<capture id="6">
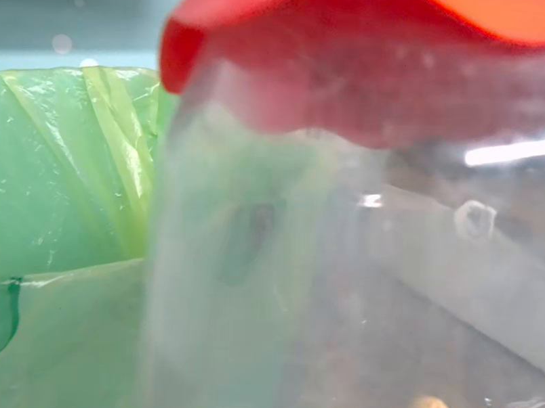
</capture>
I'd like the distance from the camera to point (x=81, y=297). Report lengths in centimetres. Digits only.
16.4
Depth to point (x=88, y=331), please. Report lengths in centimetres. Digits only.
17.1
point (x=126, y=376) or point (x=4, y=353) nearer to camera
point (x=4, y=353)
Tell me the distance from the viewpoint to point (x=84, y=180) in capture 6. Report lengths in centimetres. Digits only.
34.2
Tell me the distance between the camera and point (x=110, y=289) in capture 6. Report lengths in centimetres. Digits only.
16.8
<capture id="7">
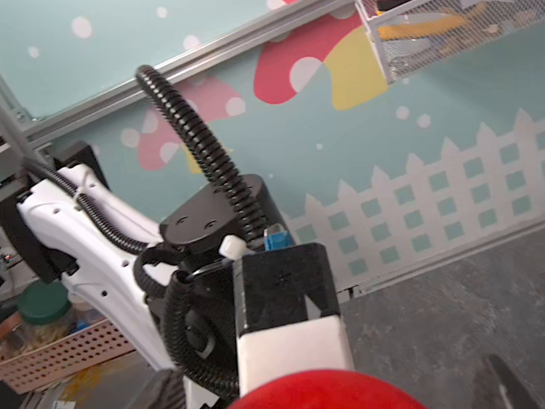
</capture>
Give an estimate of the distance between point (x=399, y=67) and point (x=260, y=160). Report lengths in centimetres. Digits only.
28.8
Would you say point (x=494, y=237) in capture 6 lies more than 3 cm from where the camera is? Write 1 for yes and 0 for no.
1
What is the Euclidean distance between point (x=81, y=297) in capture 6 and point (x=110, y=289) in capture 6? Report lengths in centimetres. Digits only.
0.8
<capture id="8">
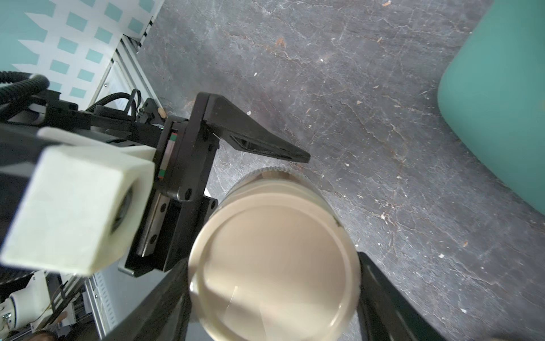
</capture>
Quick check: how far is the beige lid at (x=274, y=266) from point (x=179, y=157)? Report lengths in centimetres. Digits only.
8.8
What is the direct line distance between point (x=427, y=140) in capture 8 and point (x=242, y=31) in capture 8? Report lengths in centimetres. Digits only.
31.2
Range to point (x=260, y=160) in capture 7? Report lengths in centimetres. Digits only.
70.5
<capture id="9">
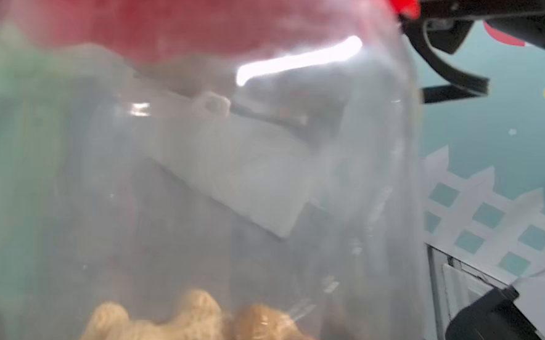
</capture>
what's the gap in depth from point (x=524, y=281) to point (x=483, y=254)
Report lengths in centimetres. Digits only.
34.1
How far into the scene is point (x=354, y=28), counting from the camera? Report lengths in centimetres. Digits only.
6.1
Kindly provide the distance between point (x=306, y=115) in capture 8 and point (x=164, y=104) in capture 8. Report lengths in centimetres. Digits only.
32.6
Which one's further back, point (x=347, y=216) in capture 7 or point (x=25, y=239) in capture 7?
point (x=347, y=216) in capture 7
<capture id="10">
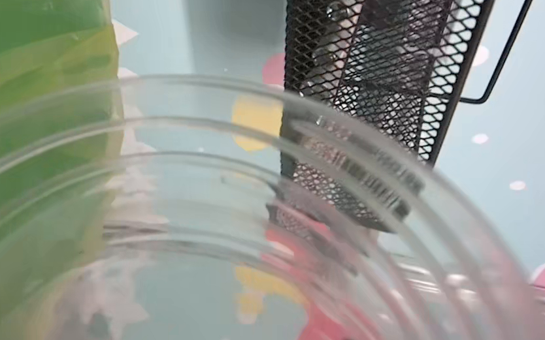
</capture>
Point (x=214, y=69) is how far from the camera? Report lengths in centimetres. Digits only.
48.4
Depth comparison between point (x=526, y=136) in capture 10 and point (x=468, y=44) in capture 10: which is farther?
point (x=526, y=136) in capture 10
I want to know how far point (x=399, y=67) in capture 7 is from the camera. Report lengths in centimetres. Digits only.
48.5
